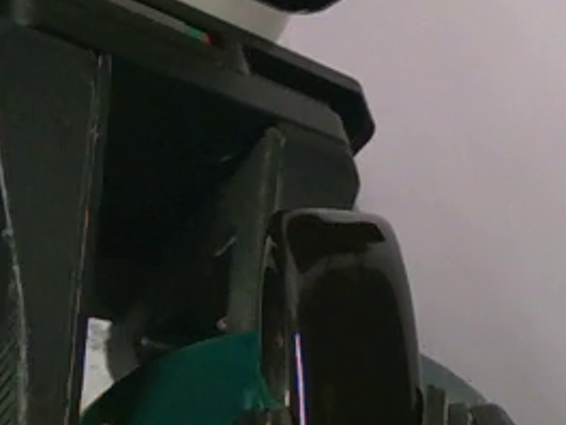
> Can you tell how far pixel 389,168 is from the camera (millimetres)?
689 millimetres
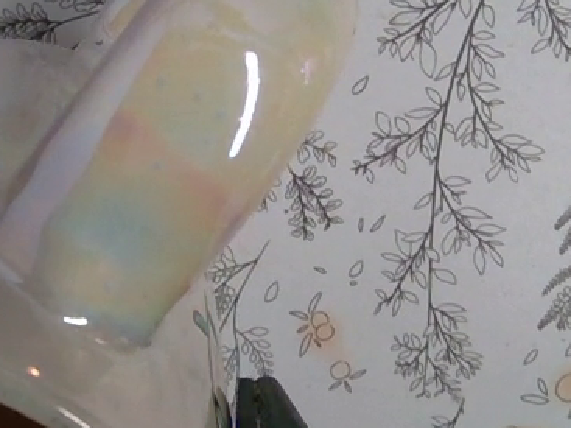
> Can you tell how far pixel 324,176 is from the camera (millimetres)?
182 millimetres
